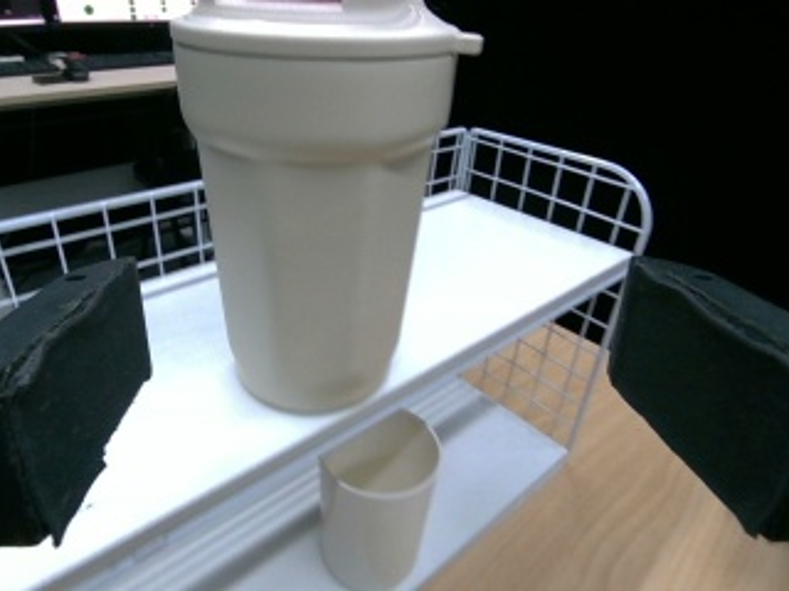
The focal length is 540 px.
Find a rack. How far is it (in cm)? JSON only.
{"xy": [196, 520], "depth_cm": 18.5}
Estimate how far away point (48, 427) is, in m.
0.068
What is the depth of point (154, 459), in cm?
19.5
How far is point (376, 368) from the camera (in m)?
0.213
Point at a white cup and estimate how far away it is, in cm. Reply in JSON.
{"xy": [376, 469], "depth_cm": 35.4}
